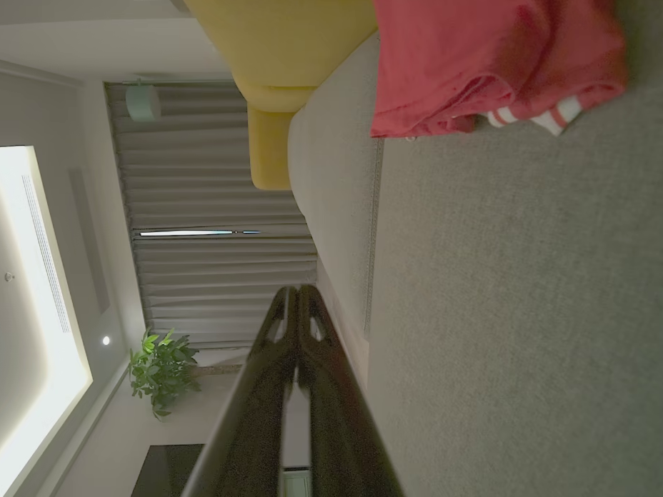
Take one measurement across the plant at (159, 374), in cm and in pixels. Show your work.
Actual size ≈ 70.3 cm
Opposite edges: (133, 395), (192, 348)
Size in the image = √((192 - 133)² + (395 - 348)²) = 75 px
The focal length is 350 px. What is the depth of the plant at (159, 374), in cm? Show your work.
Depth = focal length · actual size / size in the image = 350 · 70.3 / 75 = 328.1 cm
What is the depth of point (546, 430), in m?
0.148
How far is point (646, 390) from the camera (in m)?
0.108
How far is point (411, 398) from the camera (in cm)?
28.5
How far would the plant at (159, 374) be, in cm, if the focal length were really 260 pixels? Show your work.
Depth = focal length · actual size / size in the image = 260 · 70.3 / 75 = 243.7 cm
